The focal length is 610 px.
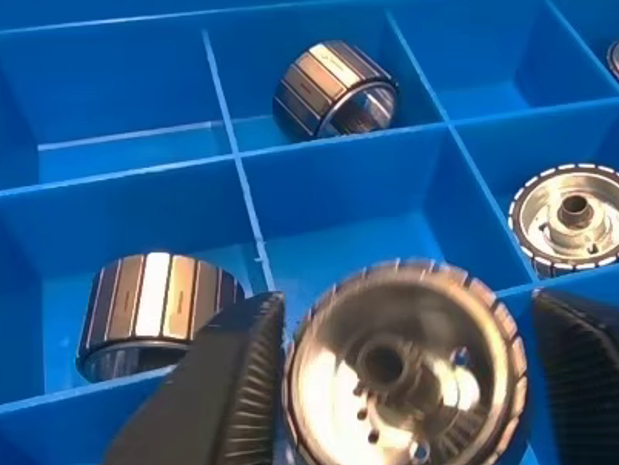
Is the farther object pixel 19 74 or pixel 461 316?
pixel 19 74

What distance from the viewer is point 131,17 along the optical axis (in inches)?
6.34

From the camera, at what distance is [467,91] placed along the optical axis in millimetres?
215

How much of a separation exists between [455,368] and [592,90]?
12.8 cm

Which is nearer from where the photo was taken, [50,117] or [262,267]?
[262,267]

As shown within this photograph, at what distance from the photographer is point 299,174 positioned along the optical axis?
15.8 centimetres

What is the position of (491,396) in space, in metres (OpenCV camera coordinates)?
(0.027, 0.024, 0.089)

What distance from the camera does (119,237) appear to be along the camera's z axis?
15.5 cm

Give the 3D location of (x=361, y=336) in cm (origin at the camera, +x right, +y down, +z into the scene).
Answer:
(0.9, 1.7, 10.0)

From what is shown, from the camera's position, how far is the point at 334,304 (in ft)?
0.332

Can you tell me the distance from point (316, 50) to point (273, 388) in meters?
0.113

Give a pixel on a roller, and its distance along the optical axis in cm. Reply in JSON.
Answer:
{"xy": [407, 385], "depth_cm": 9.5}

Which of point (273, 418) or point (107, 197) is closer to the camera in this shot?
point (273, 418)

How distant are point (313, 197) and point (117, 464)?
0.109 m

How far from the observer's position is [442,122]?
0.161 m

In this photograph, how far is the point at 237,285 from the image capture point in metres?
0.142

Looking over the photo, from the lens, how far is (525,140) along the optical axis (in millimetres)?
173
